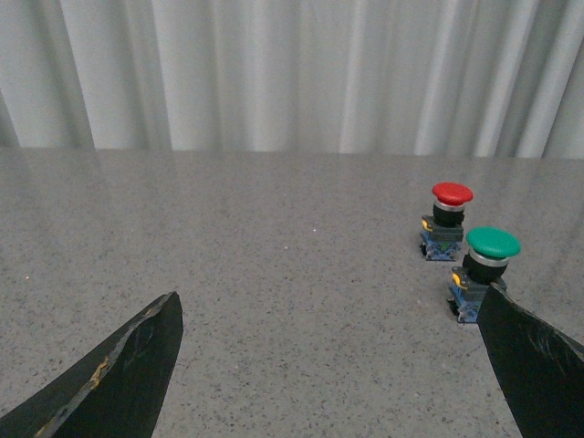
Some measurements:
Q: Give the horizontal offset in the image from the fingertips to the green button near column 494, row 242. Measure in millimeters. Use signs: + is right.
A: 146
Q: What is the forward (approach-axis) distance from the jaw tips to the green button near column 494, row 242? Measure in millimeters.
A: 155
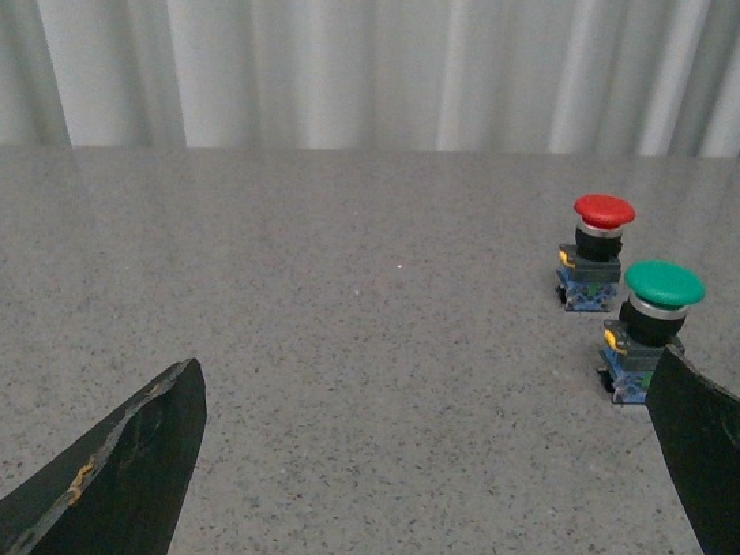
Q: Give the horizontal offset in the image from the fingertips to the green button near column 664, row 284. Measure in millimeters. Positive means right.
A: 143
Q: What is the forward (approach-axis) distance from the jaw tips to the green button near column 664, row 284? Measure in millimeters.
A: 156
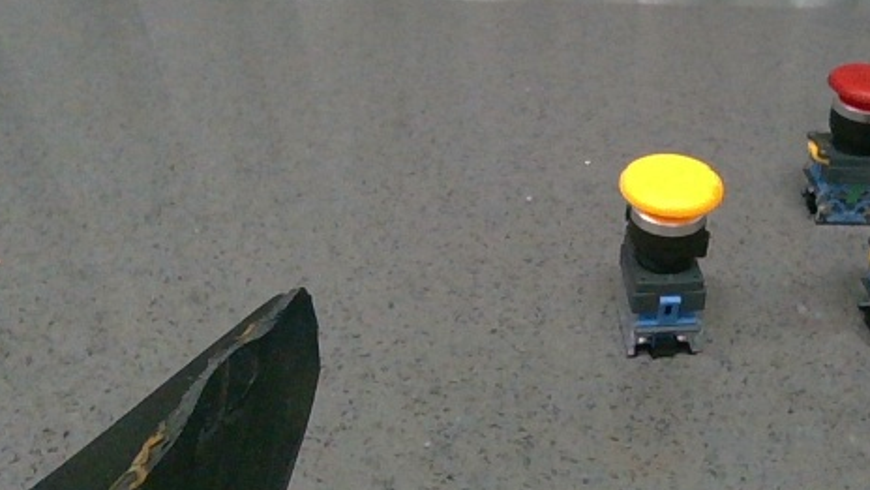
Q: Give the horizontal offset in the image from the fingertips to the yellow button near column 670, row 186. Measure in millimeters. Positive means right.
A: 39
Q: What is the forward (approach-axis) distance from the jaw tips to the yellow button near column 670, row 186? Measure in millimeters.
A: 157
